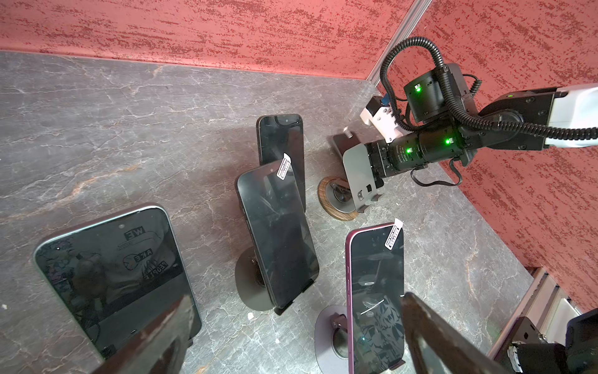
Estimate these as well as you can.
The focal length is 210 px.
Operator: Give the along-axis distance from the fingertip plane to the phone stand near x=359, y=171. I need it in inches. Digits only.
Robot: 11.1
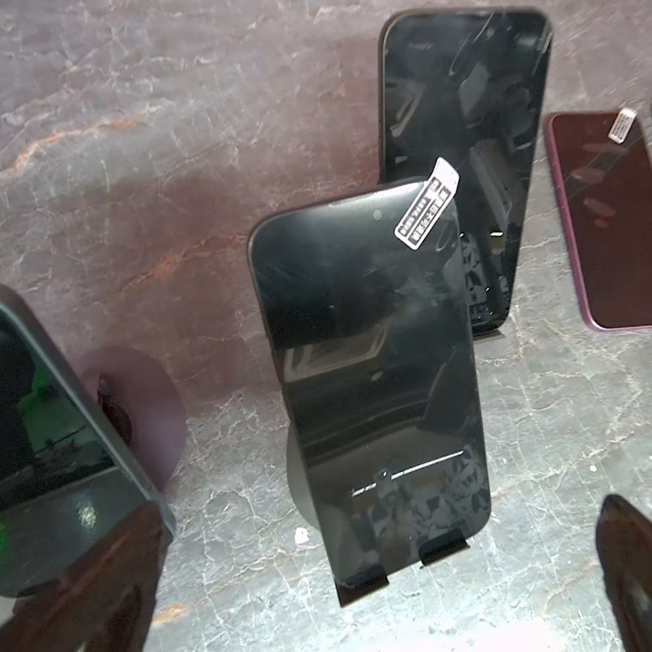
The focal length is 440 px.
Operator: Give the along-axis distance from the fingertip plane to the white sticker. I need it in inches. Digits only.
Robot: 3.0
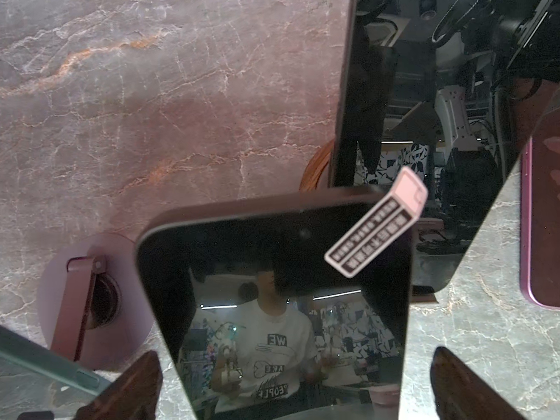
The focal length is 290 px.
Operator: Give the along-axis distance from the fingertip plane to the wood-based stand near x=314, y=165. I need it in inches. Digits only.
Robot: 5.1
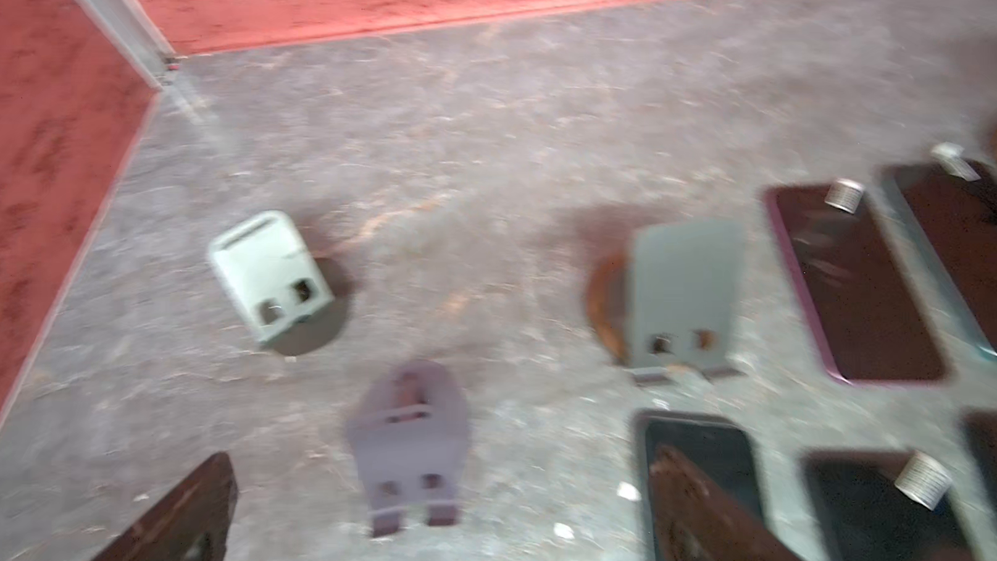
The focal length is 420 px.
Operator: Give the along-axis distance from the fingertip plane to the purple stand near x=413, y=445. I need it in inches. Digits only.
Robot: 3.9
